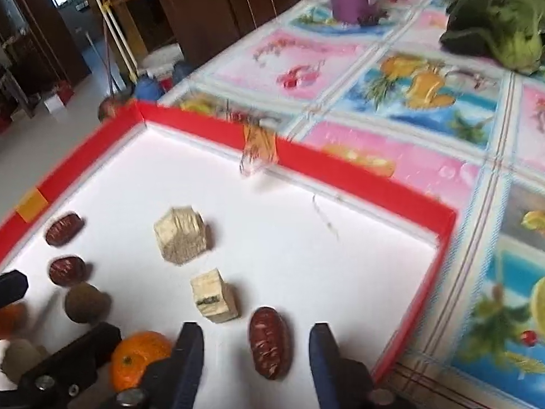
Moving the center of a region of interest from the brown ball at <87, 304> over to the wrinkled reddish date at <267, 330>, is the horizontal move to the left or right?
A) right
B) left
Answer: A) right
If crop_x is updated from the wrinkled reddish date's center x to the orange at <143, 347>'s center x, does the crop move toward the left or right?
A) right
B) left
Answer: B) left
If the image were cropped to keep only x >= width / 2, would the brown ball be cut out?
A) no
B) yes
Answer: B) yes
